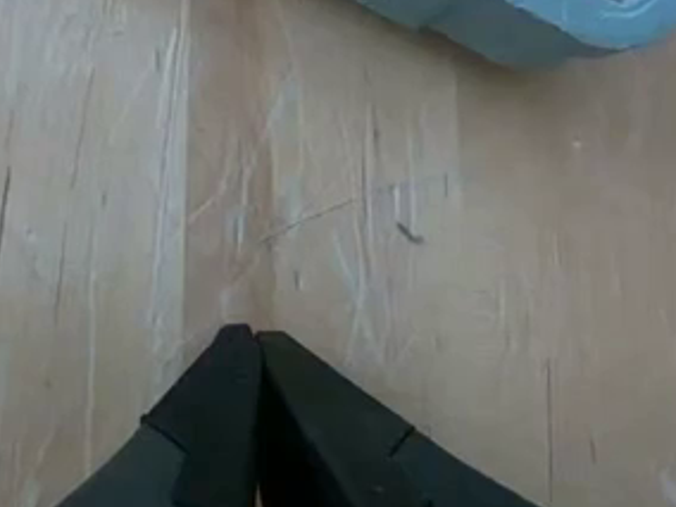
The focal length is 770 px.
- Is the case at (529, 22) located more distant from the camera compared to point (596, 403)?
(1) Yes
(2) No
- 2
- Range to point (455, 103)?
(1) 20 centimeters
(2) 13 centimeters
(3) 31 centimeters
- 2
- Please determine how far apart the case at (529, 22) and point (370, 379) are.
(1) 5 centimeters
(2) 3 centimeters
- 1
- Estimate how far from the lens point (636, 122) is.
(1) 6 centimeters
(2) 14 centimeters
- 2
